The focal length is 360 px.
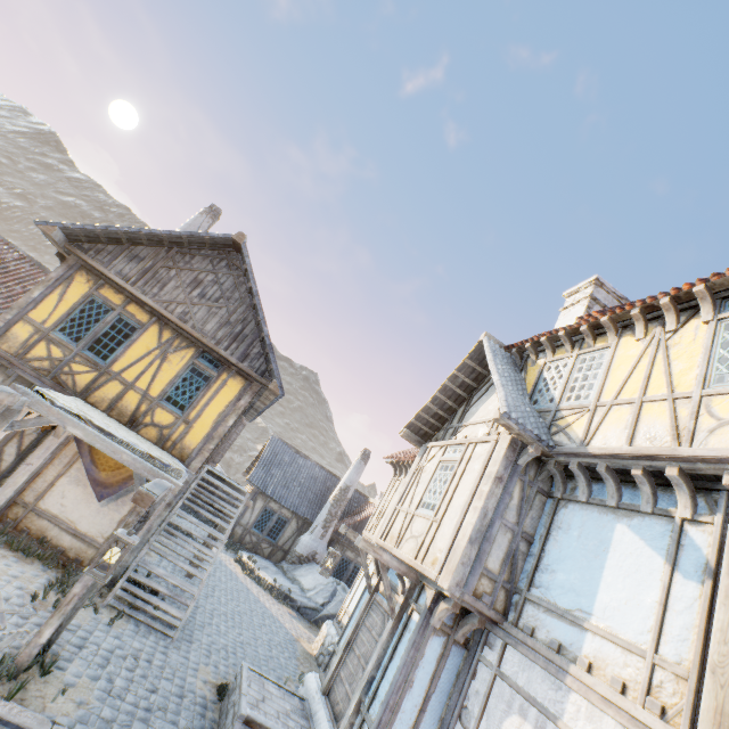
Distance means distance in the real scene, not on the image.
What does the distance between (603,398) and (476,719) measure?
18.1 feet

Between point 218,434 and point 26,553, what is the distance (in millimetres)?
4429

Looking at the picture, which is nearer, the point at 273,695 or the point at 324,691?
the point at 273,695

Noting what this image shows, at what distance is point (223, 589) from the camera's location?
42.1 feet

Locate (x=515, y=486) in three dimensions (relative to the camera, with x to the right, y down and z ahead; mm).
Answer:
(2822, 2290, 6816)

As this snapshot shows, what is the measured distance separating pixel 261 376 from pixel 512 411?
6760 millimetres

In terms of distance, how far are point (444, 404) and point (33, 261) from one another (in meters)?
15.8

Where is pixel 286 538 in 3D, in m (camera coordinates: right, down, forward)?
(-4.36, 9.71, 20.38)

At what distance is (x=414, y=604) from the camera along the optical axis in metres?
6.82

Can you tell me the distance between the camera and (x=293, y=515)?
20.7 metres

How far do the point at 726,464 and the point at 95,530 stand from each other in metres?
11.9

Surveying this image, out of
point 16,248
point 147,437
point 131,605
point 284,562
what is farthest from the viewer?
point 284,562

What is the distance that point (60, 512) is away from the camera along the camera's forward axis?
848 centimetres

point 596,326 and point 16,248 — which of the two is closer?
point 596,326

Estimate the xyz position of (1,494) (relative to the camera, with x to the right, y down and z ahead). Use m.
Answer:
(-7.81, 2.81, 7.84)

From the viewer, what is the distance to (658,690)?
4.09 meters

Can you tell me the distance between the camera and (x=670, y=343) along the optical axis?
6.10 metres

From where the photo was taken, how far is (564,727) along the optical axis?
4.56 meters

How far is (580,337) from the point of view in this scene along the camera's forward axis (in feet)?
26.6

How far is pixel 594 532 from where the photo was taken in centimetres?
581

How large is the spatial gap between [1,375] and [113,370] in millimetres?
2232

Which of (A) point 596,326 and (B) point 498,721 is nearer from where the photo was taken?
(B) point 498,721

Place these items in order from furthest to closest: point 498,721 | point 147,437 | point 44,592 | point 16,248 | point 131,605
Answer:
point 16,248 → point 147,437 → point 131,605 → point 44,592 → point 498,721
